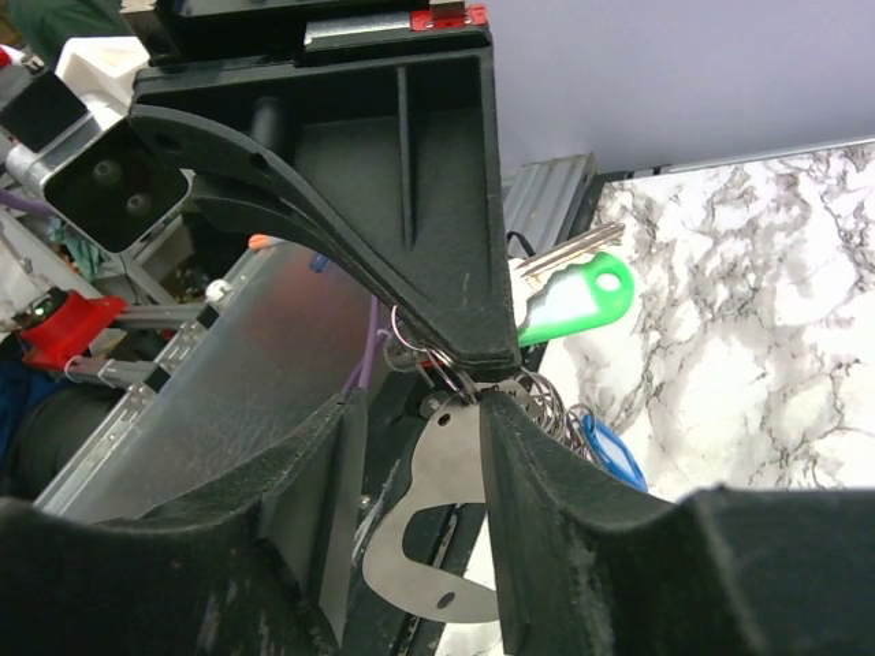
finger-to-green key gap ... 0.05 m
